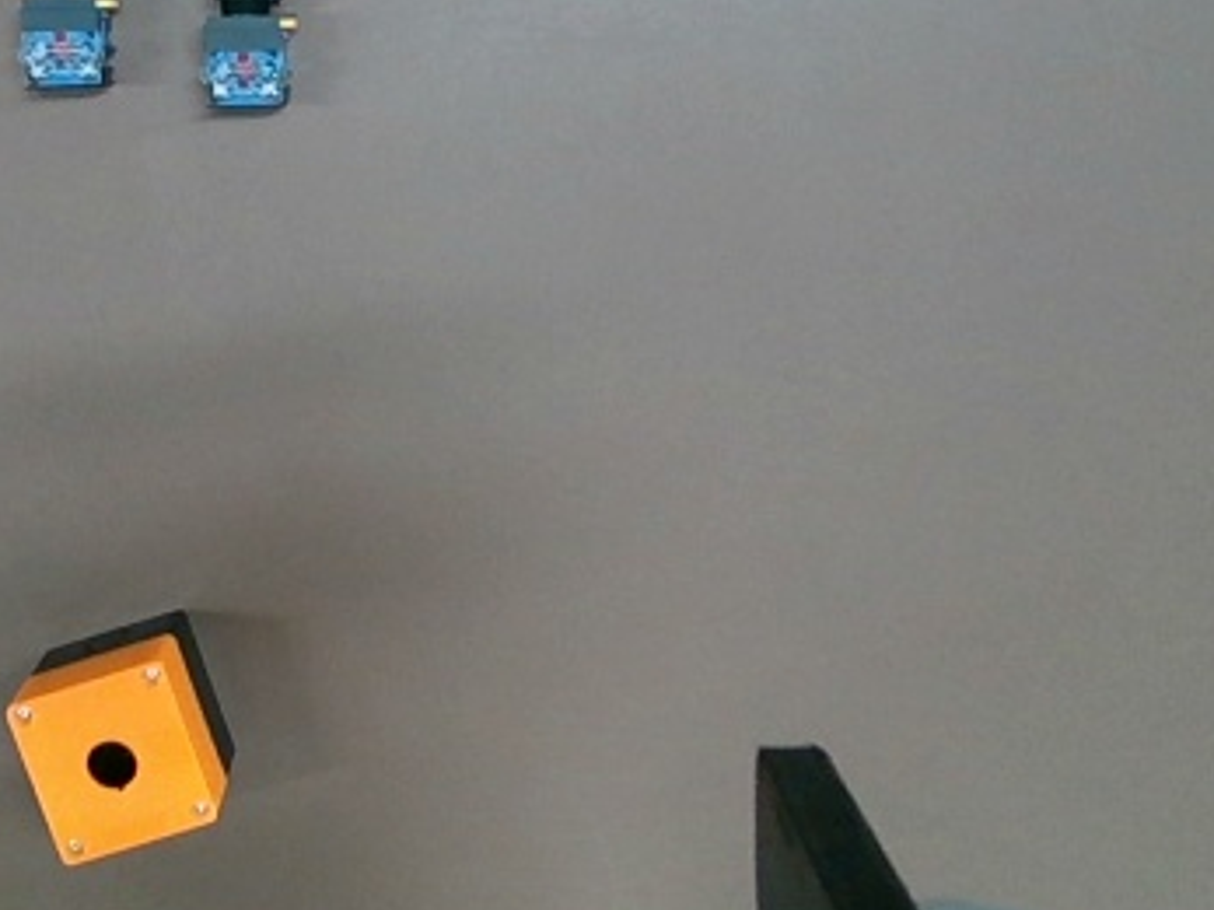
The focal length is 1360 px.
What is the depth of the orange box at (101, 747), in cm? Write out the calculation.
Physical size: about 8.6 cm
Endpoints: (29, 773), (217, 706)
Apparent size = sqrt((217 - 29)^2 + (773 - 706)^2) = 200 px
Depth = focal length * physical size / apparent size = 1360 * 8.6 / 200 = 58.5 cm
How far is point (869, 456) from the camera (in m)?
0.642
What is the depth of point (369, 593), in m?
0.646
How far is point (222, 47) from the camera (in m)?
0.584
